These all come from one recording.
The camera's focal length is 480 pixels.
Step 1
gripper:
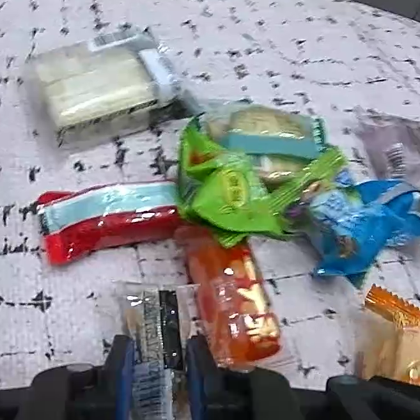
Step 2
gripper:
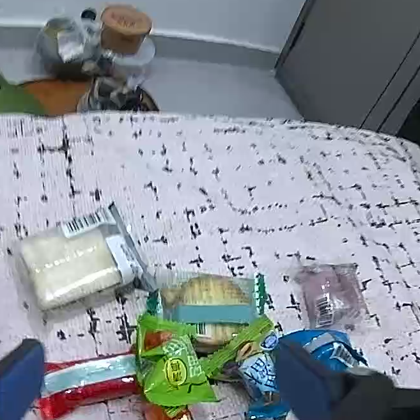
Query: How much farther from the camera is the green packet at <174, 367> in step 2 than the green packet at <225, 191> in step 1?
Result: 5.7cm
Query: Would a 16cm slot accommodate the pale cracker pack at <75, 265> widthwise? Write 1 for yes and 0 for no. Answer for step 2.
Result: 1
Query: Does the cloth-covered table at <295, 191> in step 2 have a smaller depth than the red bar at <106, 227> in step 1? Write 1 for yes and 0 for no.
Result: 0
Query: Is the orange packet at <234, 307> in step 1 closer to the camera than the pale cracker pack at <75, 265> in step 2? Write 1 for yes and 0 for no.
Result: 1
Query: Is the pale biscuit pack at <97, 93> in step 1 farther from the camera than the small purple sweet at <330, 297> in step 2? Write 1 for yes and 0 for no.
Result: 0
